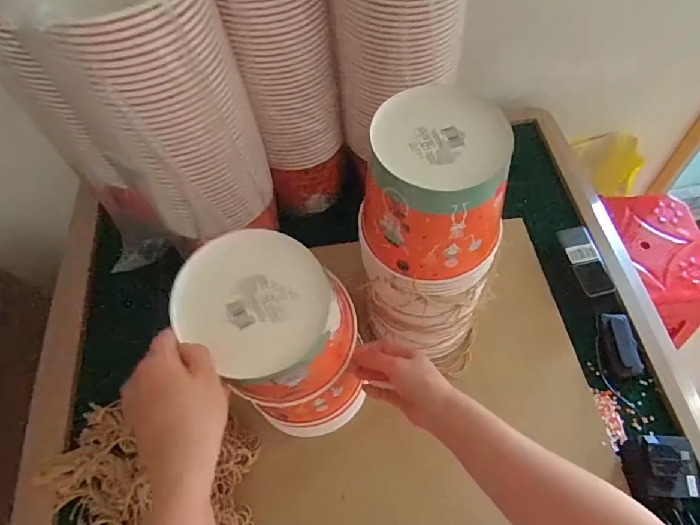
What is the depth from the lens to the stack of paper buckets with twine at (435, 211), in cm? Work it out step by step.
Edges: (449, 84), (412, 347)
Actual span parallel to the image plane ≈ 32.0 cm
Span in pixels = sqrt((449 - 412)^2 + (347 - 84)^2) = 266 px
Focal length ≈ 460 px
Depth = focal length * actual span / span in pixels = 460 * 32.0 / 266 = 55.3 cm
